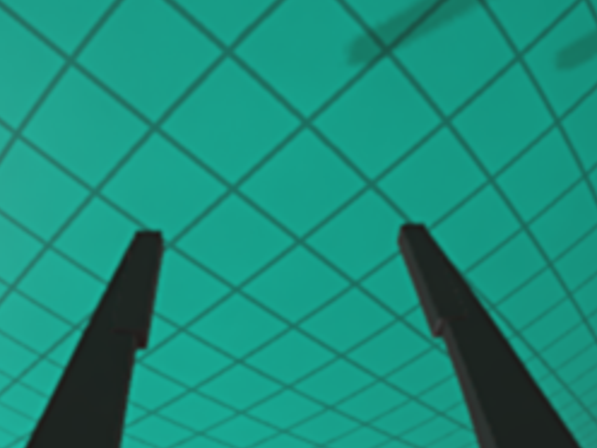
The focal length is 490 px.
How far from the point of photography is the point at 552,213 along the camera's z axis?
0.606ft

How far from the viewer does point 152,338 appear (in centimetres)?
20.0

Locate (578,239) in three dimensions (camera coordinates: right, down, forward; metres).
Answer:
(0.127, 0.010, 0.197)

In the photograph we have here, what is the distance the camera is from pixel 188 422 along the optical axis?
0.807 ft

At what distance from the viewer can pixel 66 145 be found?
14.1 centimetres

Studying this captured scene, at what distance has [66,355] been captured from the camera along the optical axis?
20.4 cm

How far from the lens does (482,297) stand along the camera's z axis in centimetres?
20.9

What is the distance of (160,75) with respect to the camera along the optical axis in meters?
0.13

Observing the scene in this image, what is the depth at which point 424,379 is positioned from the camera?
244mm

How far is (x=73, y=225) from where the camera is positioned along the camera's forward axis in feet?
0.53
